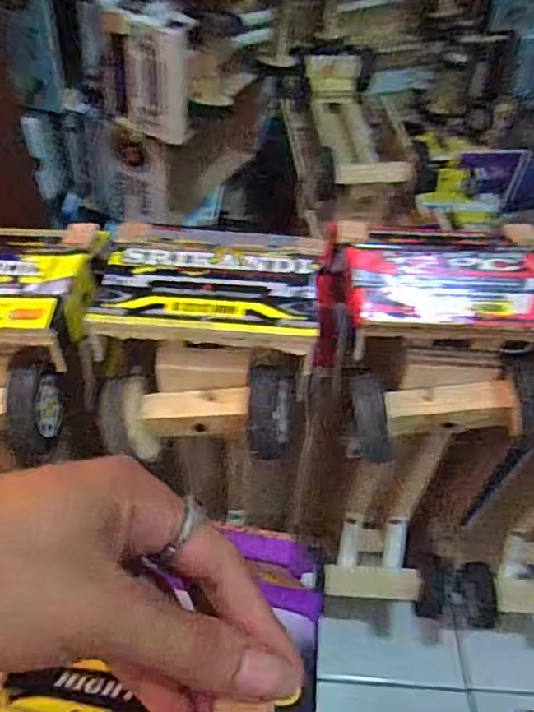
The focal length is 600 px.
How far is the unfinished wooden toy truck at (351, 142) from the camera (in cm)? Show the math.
Edge pixels: (324, 53), (324, 234)
Physical size: about 25.6 cm
Apparent size = 234 - 53 = 181 px
Depth = focal length * physical size / apparent size = 600 * 25.6 / 181 = 84.9 cm
